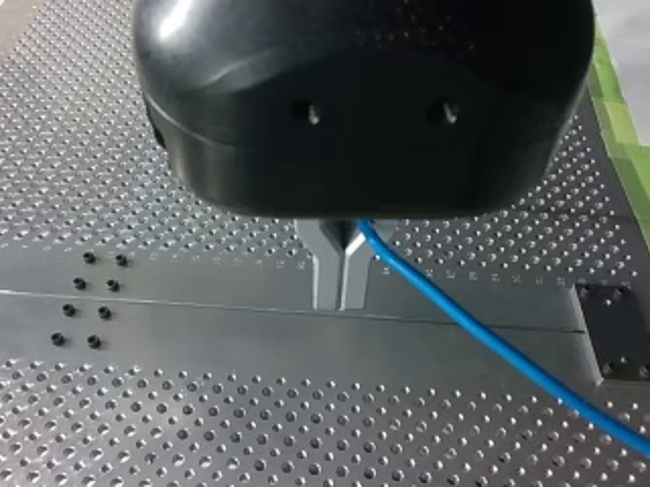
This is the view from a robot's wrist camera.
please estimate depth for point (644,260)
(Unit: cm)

60.6

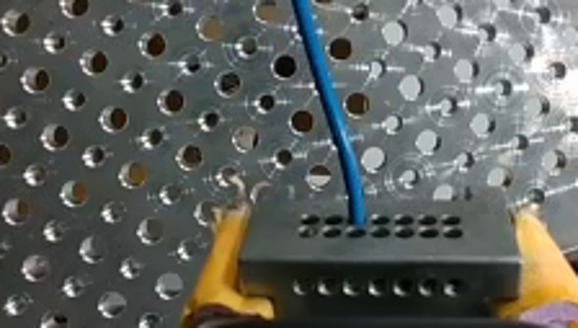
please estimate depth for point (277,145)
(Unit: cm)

26.8

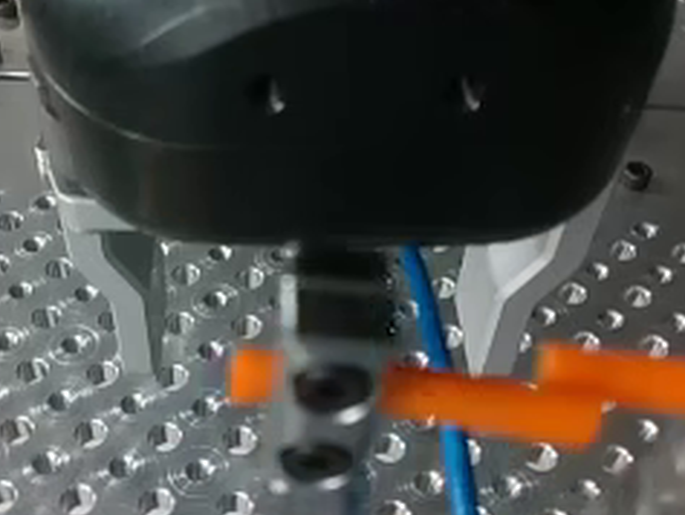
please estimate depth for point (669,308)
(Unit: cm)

28.2

